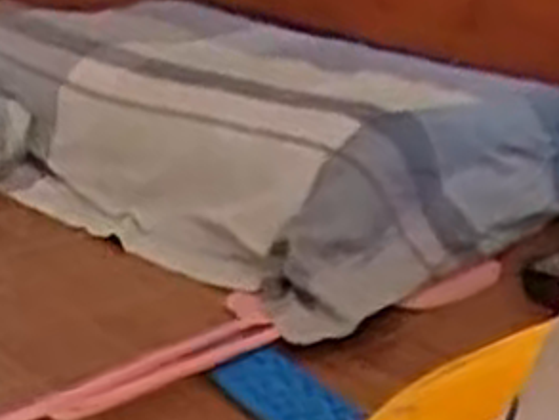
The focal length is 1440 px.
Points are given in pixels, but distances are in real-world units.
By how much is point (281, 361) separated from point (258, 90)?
32.0cm

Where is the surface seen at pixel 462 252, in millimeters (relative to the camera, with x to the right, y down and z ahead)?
(134, 32, 1103)

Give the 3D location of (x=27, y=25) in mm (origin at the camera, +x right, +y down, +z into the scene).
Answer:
(-242, -179, 1376)

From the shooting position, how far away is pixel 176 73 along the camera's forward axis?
125.3cm

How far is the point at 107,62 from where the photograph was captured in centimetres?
131.9

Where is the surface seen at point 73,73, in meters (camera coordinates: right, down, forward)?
(-0.191, -0.127, 1.331)

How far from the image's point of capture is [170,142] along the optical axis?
46.85 inches

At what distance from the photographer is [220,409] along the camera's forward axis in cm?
88.1

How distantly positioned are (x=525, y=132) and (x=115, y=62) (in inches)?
14.87

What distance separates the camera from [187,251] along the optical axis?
113.4 cm

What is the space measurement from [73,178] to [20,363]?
14.68 inches

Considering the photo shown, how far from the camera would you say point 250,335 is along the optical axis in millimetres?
974

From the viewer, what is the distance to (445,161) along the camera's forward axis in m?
1.114

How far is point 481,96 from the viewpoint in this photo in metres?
1.186

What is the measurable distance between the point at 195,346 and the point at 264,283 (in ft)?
0.430

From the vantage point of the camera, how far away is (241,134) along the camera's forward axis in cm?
114.0
